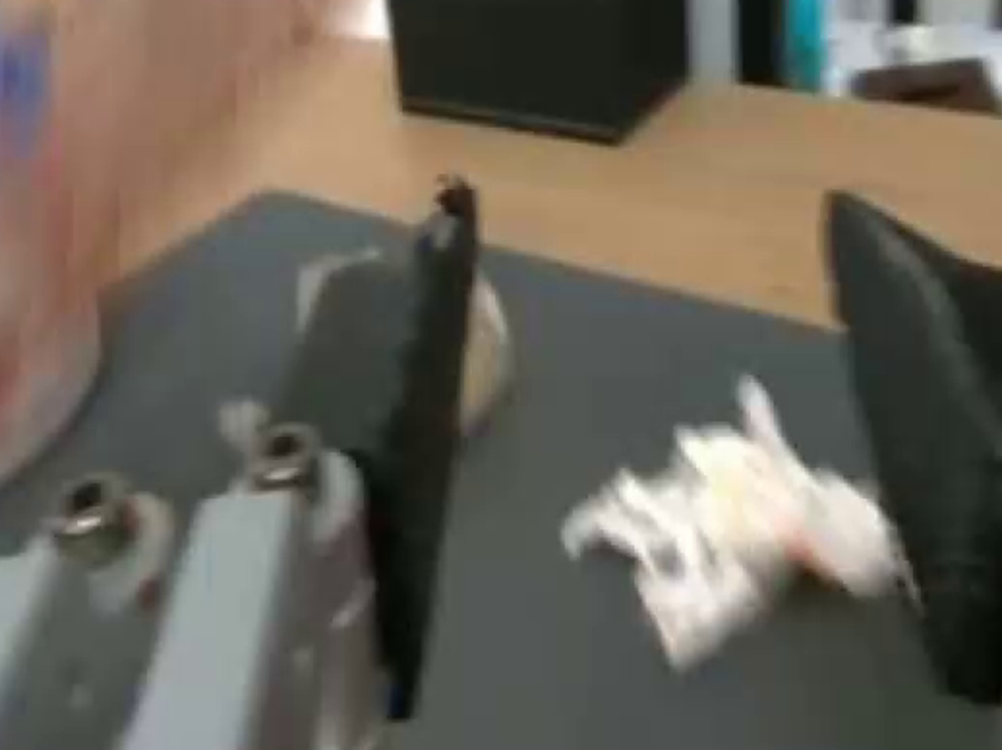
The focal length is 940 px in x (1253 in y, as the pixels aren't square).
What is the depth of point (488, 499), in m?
0.398
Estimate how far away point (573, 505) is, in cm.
38.9
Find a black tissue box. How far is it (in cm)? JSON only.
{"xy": [513, 37], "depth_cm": 67.3}
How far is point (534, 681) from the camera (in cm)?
32.7
